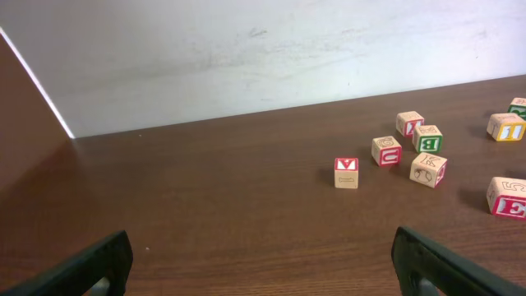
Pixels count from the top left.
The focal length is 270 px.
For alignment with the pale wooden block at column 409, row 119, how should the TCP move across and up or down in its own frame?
right: 23.9 centimetres, down: 7.5 centimetres
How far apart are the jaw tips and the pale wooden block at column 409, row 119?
~42.3 centimetres
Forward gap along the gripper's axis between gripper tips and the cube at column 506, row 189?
~16.1 centimetres
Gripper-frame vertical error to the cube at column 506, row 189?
down: 8.9 centimetres
